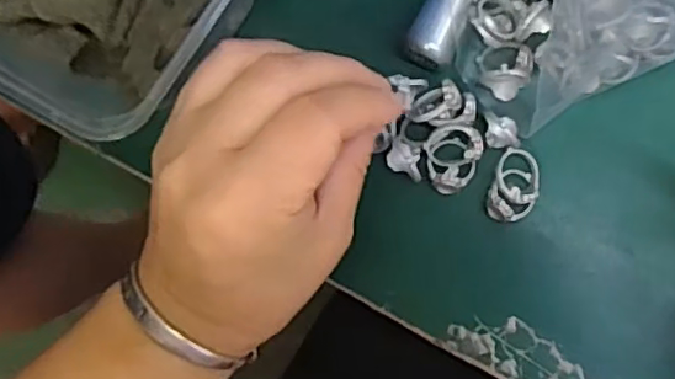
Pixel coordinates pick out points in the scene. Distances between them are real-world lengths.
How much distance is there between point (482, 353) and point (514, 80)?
121mm

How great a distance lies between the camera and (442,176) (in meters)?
0.297

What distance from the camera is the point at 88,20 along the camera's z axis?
0.309 m

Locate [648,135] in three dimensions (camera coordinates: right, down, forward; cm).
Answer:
(14.0, -2.4, 29.4)

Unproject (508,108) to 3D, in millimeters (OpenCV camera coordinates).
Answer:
(76, -36, 304)

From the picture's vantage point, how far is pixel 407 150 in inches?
12.10

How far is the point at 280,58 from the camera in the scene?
24.4 cm

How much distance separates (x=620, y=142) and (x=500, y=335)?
0.333 ft

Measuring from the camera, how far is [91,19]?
1.016 ft

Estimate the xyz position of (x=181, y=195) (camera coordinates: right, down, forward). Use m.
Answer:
(-0.045, 0.002, 0.239)

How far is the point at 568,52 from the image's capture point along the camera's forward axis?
0.936 ft

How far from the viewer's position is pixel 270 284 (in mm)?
254

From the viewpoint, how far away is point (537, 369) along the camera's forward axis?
0.294 metres

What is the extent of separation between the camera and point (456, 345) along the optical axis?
0.302 m

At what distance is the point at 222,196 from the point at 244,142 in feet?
0.062

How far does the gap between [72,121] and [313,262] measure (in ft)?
0.328
